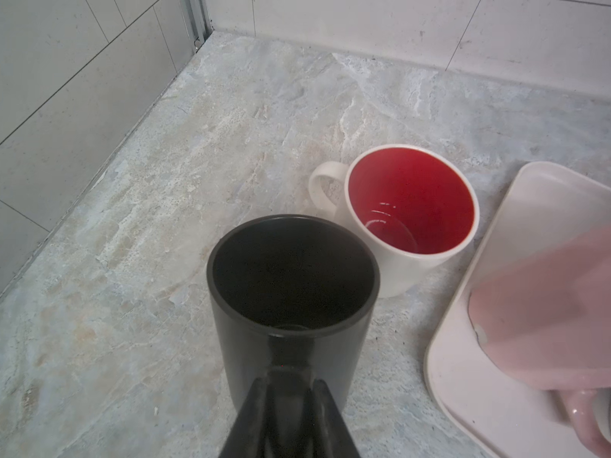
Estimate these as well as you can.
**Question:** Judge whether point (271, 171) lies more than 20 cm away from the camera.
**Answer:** yep

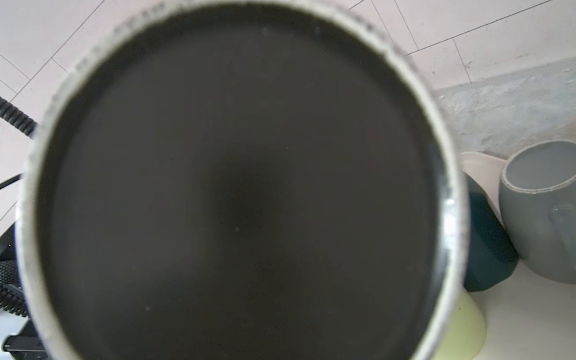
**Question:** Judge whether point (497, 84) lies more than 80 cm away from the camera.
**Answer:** nope

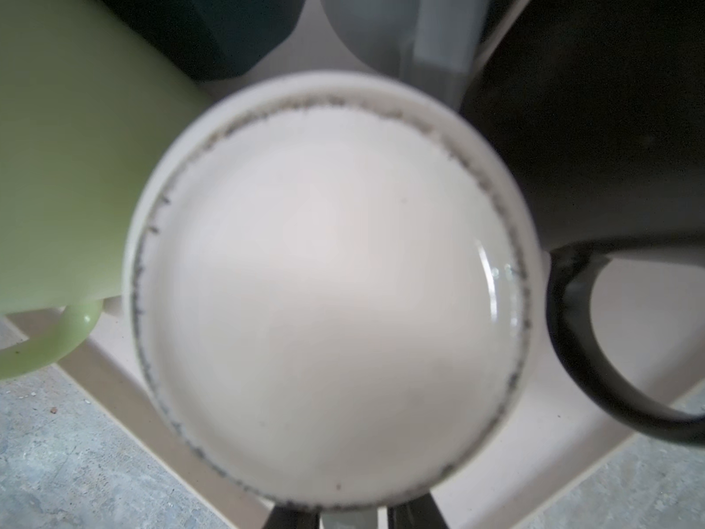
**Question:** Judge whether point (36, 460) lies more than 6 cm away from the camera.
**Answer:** yep

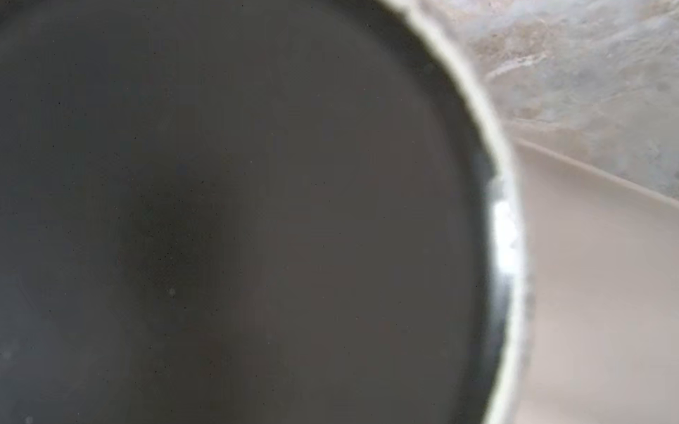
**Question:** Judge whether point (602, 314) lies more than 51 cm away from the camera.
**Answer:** nope

